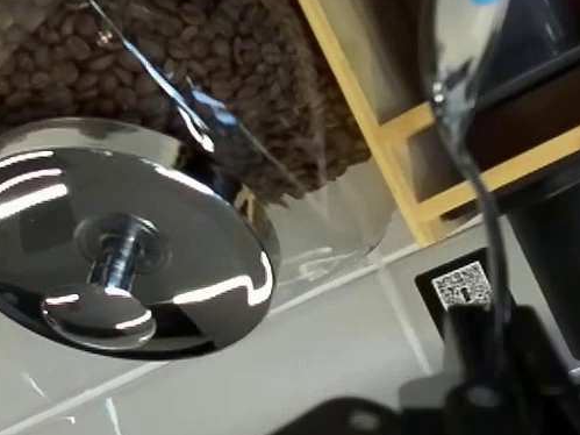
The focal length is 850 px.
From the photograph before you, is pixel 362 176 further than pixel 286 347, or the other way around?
pixel 286 347

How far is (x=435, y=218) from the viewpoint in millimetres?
357

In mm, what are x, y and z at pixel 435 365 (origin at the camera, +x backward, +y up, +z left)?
(-510, -90, -88)

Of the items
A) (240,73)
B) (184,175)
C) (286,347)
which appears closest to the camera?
(184,175)

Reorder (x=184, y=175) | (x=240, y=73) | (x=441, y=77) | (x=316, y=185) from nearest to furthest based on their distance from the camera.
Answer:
(x=441, y=77)
(x=184, y=175)
(x=240, y=73)
(x=316, y=185)

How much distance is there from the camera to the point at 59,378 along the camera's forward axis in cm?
64.0

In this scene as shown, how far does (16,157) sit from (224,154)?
0.241 ft

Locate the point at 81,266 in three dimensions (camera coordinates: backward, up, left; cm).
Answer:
(-33.7, -2.0, 8.1)

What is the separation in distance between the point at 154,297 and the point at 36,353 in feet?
1.116

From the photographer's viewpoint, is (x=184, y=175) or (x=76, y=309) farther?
(x=76, y=309)

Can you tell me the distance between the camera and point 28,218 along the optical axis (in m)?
0.325

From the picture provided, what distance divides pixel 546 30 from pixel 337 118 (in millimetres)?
91

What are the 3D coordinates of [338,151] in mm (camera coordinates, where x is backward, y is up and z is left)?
(-369, 28, -21)

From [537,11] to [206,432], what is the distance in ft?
1.233

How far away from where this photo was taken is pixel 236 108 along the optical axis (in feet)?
1.078

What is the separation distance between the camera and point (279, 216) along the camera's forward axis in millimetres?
346

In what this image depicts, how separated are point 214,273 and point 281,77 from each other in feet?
0.273

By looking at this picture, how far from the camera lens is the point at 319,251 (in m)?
0.366

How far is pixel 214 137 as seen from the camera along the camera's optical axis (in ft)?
1.057

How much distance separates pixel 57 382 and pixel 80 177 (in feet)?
1.226

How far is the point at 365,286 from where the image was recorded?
52.1cm

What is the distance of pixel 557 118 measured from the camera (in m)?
0.340

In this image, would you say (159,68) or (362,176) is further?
(362,176)
